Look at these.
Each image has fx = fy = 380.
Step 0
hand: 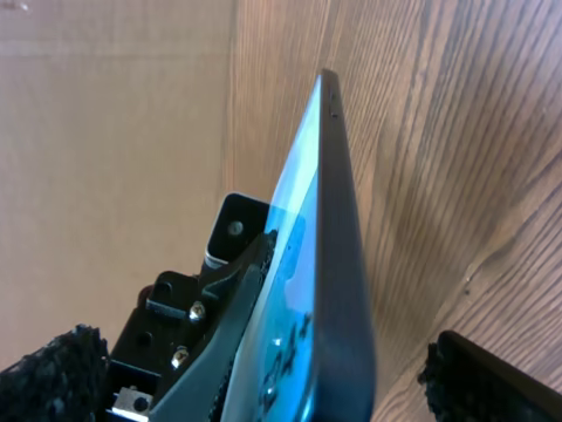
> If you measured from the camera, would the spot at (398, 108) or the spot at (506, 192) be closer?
the spot at (506, 192)
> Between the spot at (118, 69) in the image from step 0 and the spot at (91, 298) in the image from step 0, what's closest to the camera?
The spot at (118, 69) in the image from step 0 is in front.
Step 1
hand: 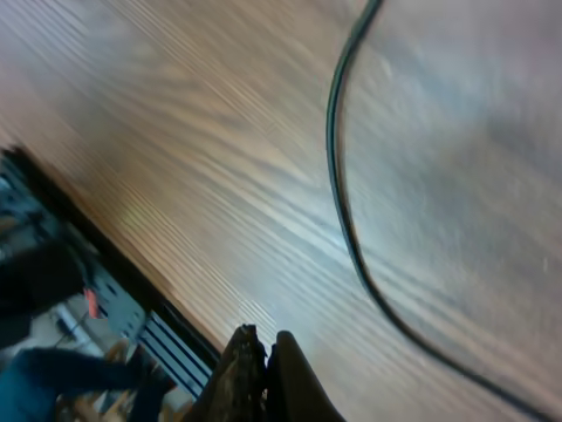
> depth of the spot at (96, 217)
Roughly 15.2 in.
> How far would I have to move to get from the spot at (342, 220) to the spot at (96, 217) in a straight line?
That's roughly 10.6 in.
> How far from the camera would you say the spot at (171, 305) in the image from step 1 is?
Maybe 14.5 in.
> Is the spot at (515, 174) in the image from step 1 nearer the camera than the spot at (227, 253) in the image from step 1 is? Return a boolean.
true
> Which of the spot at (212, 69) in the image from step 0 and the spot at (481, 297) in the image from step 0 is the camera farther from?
I'd go with the spot at (212, 69) in the image from step 0.
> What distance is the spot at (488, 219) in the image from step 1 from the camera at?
Close to 7.9 in.
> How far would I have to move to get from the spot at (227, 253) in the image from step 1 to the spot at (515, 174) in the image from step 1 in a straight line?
roughly 8.1 in
